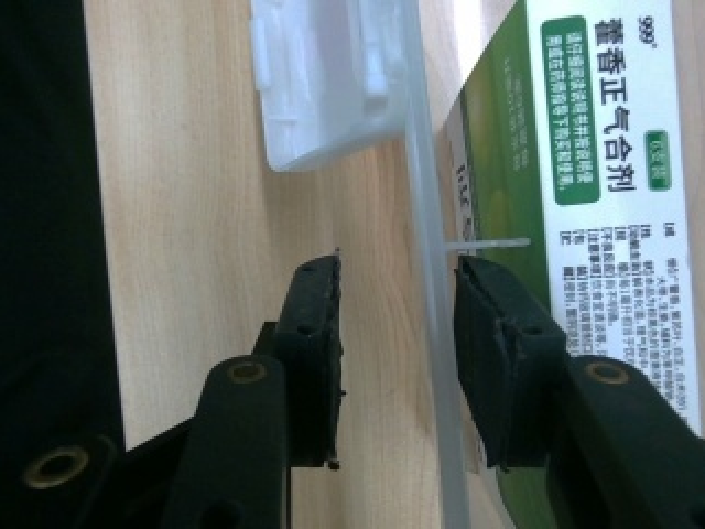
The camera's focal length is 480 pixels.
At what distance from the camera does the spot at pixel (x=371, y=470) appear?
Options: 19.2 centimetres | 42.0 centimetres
19.2 centimetres
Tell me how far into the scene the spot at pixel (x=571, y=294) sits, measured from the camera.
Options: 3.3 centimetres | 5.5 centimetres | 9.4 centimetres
9.4 centimetres
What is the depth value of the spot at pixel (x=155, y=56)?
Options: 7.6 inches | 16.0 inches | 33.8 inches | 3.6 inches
7.6 inches
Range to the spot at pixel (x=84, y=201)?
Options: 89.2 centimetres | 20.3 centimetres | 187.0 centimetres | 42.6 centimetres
20.3 centimetres
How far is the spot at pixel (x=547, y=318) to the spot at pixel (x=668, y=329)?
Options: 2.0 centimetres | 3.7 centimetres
3.7 centimetres
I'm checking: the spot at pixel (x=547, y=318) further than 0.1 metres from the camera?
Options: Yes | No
No
